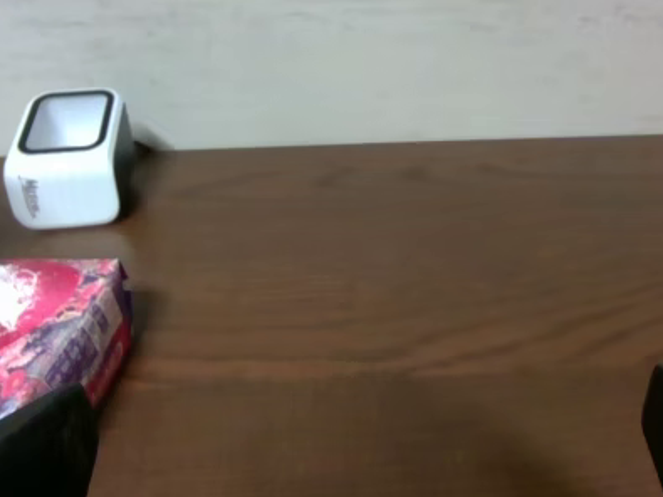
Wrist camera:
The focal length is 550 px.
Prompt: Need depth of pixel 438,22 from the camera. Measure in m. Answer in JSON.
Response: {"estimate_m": 0.54}

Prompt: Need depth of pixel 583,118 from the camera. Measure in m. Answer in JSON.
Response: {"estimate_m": 0.59}

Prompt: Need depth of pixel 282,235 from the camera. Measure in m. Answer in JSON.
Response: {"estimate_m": 0.46}

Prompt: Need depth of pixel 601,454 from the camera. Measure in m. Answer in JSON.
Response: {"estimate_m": 0.27}

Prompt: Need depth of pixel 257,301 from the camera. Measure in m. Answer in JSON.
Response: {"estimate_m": 0.39}

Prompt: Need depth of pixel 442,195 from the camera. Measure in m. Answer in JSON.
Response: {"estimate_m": 0.50}

